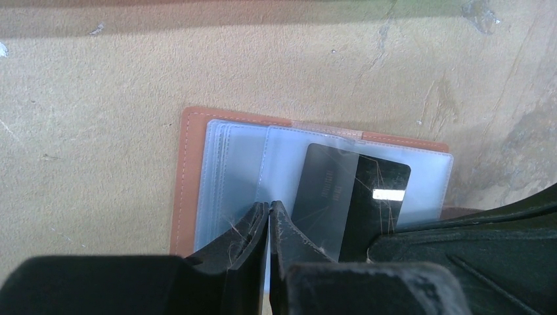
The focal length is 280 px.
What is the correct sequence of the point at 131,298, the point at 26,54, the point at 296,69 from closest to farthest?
the point at 131,298 < the point at 26,54 < the point at 296,69

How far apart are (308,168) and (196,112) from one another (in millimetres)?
66

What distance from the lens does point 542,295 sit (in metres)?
0.114

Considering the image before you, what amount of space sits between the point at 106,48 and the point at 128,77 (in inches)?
0.57

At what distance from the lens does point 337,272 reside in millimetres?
32

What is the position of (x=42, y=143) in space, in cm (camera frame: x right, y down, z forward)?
(-10.6, -0.7, 12.3)

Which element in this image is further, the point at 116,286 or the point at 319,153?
the point at 319,153

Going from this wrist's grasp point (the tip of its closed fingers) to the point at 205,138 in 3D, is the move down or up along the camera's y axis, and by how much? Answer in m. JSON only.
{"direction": "up", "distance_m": 0.036}

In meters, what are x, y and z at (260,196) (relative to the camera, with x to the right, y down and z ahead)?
(-0.012, 0.020, 0.153)

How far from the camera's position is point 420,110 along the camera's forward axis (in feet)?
0.624

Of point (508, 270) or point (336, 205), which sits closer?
point (508, 270)

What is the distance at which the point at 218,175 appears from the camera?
0.146 meters

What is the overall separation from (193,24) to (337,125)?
0.313 ft

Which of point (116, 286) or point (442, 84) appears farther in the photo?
point (442, 84)

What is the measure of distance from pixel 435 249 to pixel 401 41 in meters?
0.124

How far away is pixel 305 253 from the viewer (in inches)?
3.14

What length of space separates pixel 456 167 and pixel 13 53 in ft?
0.866

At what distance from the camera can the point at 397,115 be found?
0.606ft

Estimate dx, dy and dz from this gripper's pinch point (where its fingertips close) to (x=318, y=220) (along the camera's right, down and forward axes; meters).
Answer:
(0.028, 0.009, 0.011)

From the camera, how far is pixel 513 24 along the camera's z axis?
0.672ft

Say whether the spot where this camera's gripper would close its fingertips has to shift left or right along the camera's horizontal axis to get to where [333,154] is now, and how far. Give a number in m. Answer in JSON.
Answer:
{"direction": "right", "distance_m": 0.036}

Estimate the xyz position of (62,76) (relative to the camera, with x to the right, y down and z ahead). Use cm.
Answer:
(-9.6, -3.6, 12.1)

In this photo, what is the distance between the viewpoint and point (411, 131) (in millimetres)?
191

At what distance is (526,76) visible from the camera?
0.219 meters

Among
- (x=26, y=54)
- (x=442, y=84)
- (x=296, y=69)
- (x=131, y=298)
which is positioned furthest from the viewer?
(x=442, y=84)

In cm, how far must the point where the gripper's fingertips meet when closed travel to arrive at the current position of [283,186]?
1.5

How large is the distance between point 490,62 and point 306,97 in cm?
15.0
